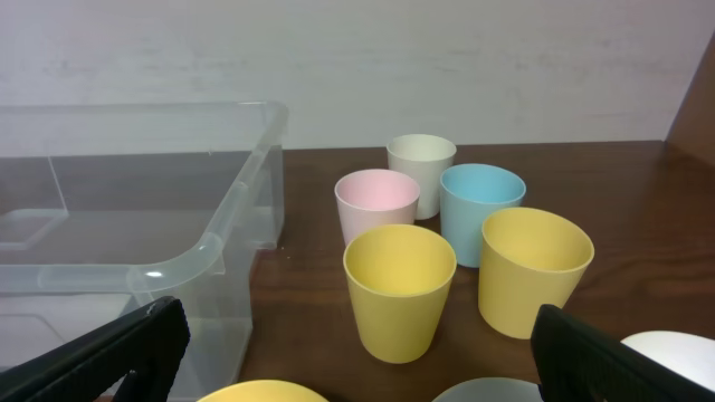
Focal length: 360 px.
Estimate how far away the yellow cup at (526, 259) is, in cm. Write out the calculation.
Actual span ≈ 10.0 cm
Edge pixels: (488, 322), (554, 214)
Apparent span = √((554 − 488)² + (322 − 214)²) = 127 px
Distance from the camera = focal length × actual span / apparent span = 360 × 10.0 / 127 = 28.3 cm
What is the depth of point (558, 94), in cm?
57.0
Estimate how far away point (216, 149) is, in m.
0.392
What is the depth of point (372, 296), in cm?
22.3
